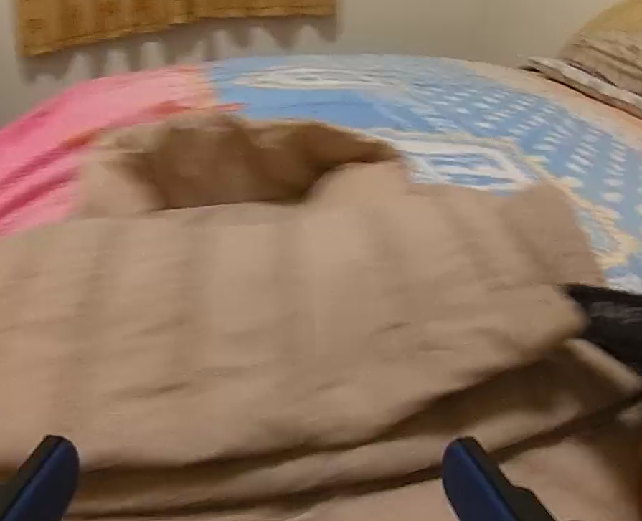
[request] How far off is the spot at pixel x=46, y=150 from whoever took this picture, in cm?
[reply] 50.4 cm
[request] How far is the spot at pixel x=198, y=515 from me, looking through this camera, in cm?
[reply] 13.6 cm
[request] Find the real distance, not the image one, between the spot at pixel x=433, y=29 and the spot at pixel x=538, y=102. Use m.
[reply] 1.290 m
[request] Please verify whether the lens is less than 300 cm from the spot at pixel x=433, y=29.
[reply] Yes
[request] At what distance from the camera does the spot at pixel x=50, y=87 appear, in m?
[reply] 1.662 m
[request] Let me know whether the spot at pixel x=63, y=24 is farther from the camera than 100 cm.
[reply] Yes
